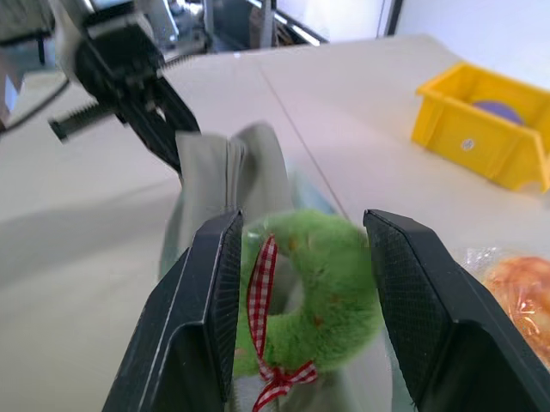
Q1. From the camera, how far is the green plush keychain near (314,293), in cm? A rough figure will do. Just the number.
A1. 10

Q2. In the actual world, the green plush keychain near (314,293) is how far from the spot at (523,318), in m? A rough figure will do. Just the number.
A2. 0.25

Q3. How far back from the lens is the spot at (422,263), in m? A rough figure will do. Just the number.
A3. 0.07

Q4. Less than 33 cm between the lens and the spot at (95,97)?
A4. yes

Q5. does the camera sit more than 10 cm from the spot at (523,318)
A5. yes

